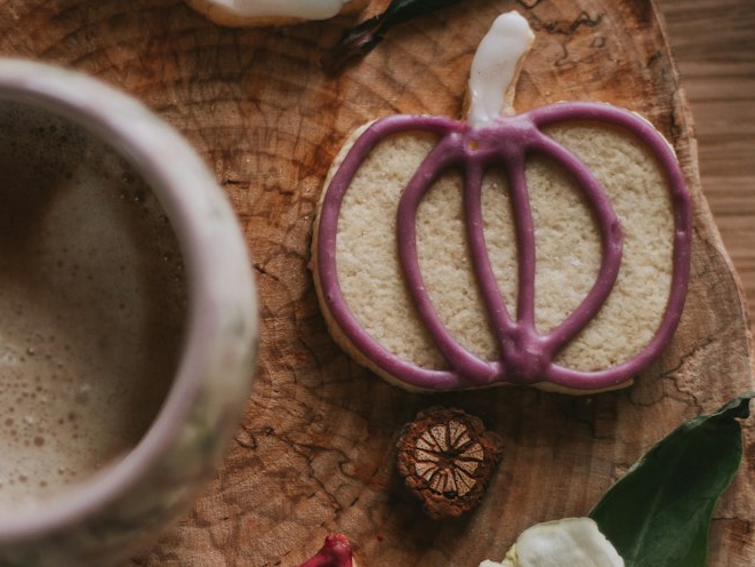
depth of the pumpkin-shaped cookie @ x=504, y=240
Answer in millimetres. No need to be exact.
379 mm.

What's the depth to the wooden slice serving board @ x=273, y=466? Answer in millimetres. No need to be exact.
Around 380 mm.

Range to the spot at x=363, y=437? Answer in millimetres. No need to be exact.
I'd estimate 381 mm.

